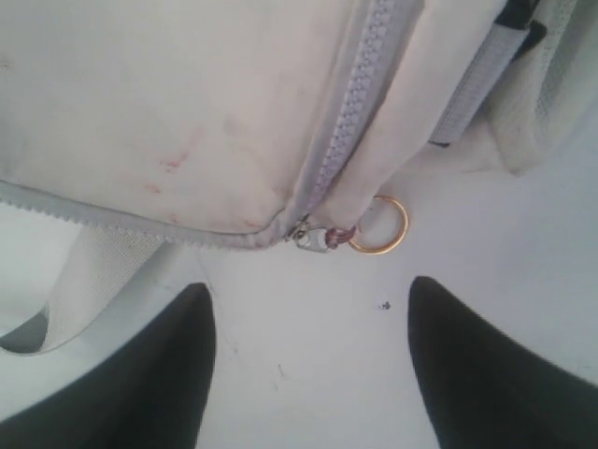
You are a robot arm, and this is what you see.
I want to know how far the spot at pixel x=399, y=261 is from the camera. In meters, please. Approximately 0.215 m
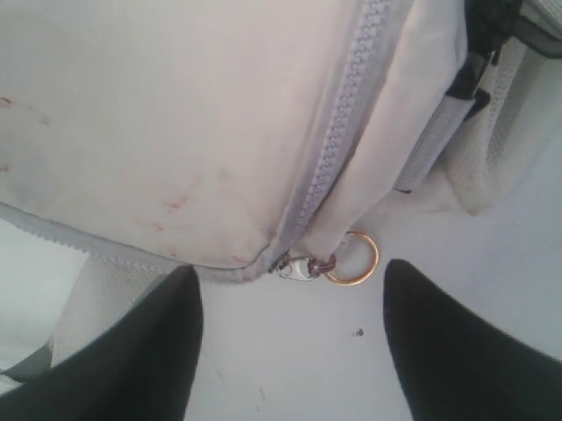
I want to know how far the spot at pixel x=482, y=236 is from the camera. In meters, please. Approximately 0.212 m
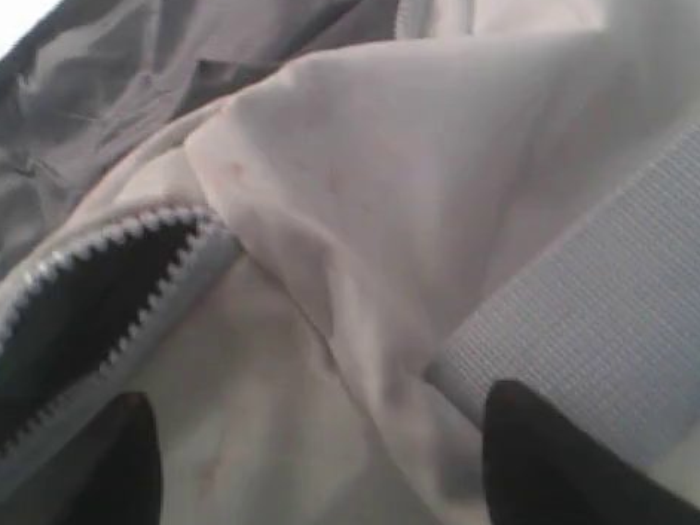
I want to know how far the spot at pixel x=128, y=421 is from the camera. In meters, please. Approximately 0.103 m
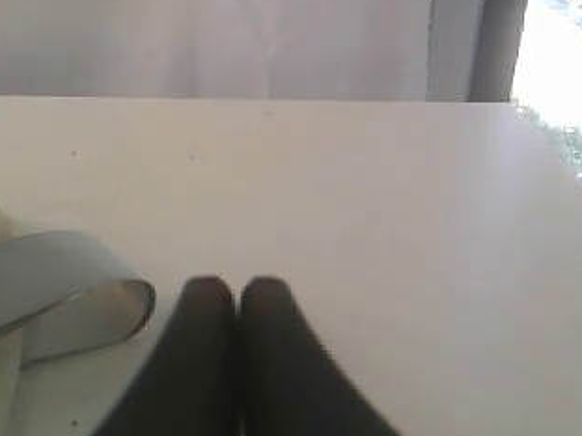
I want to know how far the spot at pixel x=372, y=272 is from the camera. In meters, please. Approximately 0.551 m
